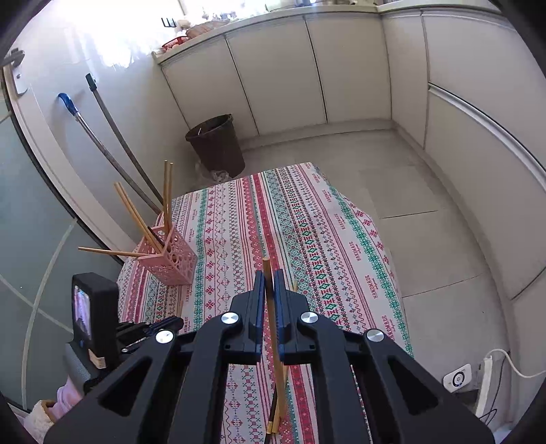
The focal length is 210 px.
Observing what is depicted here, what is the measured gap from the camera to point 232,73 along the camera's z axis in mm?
882

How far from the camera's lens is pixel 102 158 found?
54.2cm

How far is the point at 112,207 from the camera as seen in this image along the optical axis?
0.592 meters

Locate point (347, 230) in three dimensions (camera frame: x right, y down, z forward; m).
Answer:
(0.143, 0.008, 0.368)

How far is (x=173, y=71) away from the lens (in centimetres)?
84.5

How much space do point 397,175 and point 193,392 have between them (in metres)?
0.989

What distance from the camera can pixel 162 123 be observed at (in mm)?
894

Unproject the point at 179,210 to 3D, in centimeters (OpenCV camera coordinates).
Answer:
(-25.3, -4.3, 55.5)

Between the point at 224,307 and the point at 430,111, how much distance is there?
38.21 inches

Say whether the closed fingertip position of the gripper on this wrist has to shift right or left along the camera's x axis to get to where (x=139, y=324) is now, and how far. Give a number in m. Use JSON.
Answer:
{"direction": "left", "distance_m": 0.178}

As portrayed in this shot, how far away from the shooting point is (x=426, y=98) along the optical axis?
0.557 meters

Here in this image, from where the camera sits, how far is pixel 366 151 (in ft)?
3.171

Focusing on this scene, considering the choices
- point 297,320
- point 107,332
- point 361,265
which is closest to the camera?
point 297,320

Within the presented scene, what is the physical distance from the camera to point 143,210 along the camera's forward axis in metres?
0.755

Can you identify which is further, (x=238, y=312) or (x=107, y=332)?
(x=107, y=332)

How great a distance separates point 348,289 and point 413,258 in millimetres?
413

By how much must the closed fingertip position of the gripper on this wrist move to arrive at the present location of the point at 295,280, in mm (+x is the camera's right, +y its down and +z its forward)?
(41, 52, 203)

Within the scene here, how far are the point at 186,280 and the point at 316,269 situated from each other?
0.783 ft

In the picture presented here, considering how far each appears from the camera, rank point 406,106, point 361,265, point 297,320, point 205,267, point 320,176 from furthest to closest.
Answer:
point 406,106
point 320,176
point 205,267
point 361,265
point 297,320

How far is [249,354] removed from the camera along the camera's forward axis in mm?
65

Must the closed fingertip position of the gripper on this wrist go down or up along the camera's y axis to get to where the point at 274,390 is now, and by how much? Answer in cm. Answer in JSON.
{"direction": "down", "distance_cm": 18.6}

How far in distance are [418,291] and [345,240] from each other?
353mm

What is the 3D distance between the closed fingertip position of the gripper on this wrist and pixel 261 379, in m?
0.206

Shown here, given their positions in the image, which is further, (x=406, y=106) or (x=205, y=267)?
(x=406, y=106)

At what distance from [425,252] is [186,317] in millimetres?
684

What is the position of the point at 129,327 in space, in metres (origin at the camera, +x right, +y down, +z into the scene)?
(-0.187, 0.136, 0.212)

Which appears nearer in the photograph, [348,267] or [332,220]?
[348,267]
